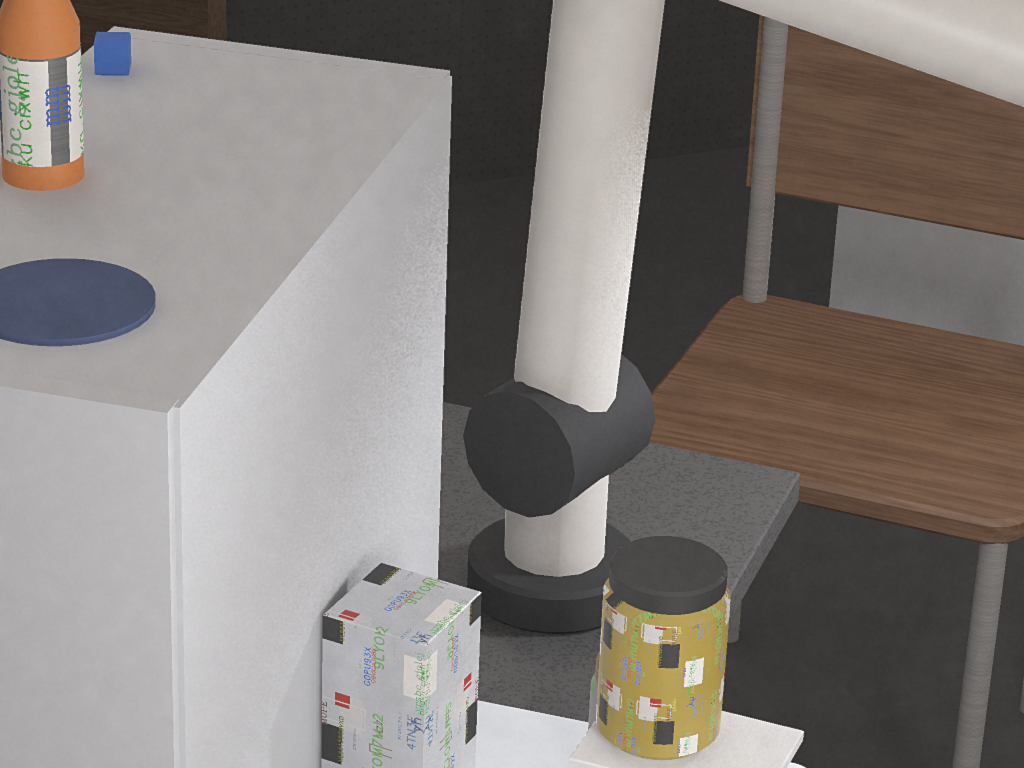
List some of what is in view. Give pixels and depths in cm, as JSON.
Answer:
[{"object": "coaster", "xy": [71, 302], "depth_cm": 157.0}]

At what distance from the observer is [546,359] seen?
2.08 metres

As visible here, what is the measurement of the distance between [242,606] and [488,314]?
2817mm

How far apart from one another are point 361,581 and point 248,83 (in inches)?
12.75

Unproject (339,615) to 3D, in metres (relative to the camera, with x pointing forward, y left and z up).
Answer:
(1.779, 0.103, -0.139)

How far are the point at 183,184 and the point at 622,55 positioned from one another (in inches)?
14.56

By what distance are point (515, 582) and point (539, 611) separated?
28mm

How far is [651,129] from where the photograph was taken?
16.305 feet

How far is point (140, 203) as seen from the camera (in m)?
1.70

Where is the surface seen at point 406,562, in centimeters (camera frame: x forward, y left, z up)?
(197.2, 7.0, -11.8)

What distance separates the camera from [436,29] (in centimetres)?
472.7

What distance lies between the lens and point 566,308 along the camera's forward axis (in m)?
2.06

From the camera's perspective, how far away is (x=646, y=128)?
6.611 ft

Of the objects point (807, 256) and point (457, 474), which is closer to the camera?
point (457, 474)

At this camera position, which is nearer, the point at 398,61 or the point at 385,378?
the point at 385,378

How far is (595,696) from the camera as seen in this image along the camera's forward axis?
1.90m

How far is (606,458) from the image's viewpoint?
6.935 feet

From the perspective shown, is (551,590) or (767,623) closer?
(551,590)
